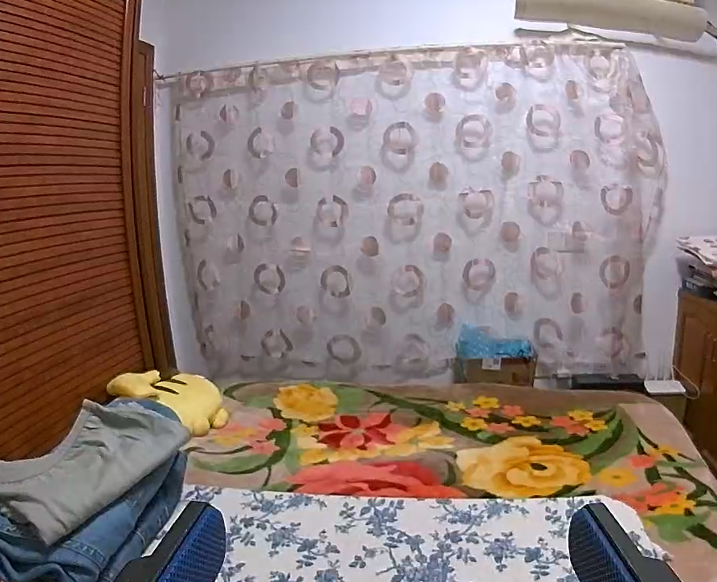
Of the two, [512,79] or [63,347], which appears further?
[512,79]

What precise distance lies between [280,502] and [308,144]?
1.892 m

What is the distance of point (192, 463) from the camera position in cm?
110.1

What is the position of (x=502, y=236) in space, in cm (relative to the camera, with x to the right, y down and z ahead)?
(60.5, -24.5, 207.7)

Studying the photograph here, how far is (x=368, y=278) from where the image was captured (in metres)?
2.213

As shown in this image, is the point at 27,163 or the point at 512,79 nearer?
the point at 27,163

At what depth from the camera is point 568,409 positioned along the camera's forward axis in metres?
1.334

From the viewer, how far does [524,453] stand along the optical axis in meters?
1.125

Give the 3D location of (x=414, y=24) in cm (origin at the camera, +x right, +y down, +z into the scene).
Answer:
(22.6, -122.3, 203.4)

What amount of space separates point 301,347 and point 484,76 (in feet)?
4.864

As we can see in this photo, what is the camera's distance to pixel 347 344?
7.460 ft

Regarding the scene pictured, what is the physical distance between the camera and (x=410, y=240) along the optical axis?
2.157 metres

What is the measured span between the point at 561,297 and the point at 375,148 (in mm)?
1027

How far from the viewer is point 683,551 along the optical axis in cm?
63.6

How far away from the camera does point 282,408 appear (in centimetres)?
143.5

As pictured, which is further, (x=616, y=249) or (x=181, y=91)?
(x=181, y=91)

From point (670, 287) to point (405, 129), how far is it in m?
1.364

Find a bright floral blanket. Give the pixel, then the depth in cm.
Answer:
(463, 448), 119.1 cm
